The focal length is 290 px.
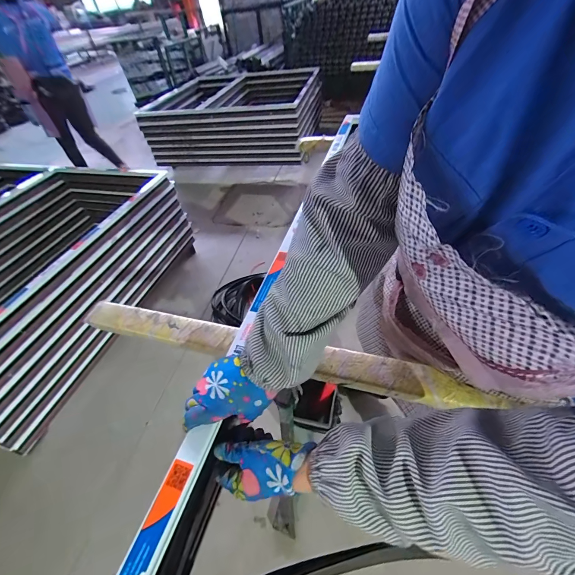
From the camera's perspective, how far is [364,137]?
10.40 inches

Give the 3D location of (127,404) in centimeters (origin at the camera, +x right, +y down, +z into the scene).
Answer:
(-82.4, 60.1, 149.6)

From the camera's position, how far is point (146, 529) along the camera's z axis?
0.30m

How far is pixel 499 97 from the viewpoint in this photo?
0.17 m

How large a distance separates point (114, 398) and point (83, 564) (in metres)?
0.62

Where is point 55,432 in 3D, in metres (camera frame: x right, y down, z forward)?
(-1.025, 0.641, 1.286)

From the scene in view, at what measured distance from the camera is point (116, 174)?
6.123 feet

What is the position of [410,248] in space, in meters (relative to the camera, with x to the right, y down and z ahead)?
(0.108, -0.034, 0.254)

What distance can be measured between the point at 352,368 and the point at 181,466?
279 mm

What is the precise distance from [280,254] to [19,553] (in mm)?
1494

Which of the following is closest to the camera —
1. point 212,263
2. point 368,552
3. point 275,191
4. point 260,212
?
point 368,552

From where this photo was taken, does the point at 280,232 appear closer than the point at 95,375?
No

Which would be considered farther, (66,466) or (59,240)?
(59,240)

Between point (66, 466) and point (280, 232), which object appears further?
point (280, 232)

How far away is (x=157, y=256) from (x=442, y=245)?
174.5 cm

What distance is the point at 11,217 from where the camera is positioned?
1.47m

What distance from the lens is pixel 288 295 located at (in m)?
0.37

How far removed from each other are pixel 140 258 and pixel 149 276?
13.9cm

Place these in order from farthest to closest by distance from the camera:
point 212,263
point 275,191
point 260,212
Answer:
point 275,191 → point 260,212 → point 212,263

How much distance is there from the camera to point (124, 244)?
4.718ft

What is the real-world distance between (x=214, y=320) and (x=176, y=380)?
0.44m

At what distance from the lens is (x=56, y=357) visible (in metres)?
1.20

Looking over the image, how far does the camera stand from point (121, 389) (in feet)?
4.83
